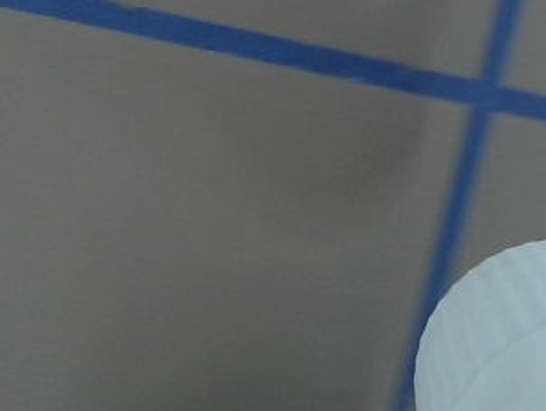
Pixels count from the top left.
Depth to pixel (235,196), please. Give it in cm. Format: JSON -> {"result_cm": 29.4}
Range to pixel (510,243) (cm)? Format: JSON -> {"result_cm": 30.0}
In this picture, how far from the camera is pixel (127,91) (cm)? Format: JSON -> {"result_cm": 28.6}
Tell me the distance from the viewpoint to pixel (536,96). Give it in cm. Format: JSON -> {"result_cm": 28.8}
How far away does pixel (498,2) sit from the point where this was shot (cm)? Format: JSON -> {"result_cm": 28.1}
